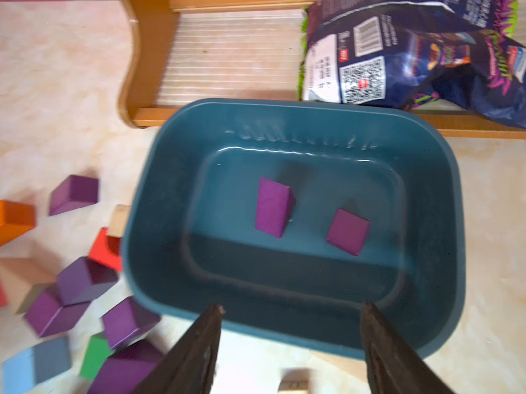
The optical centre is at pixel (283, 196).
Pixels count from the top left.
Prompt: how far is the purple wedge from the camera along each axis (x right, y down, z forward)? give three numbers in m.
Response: (-0.013, 0.016, 0.203)

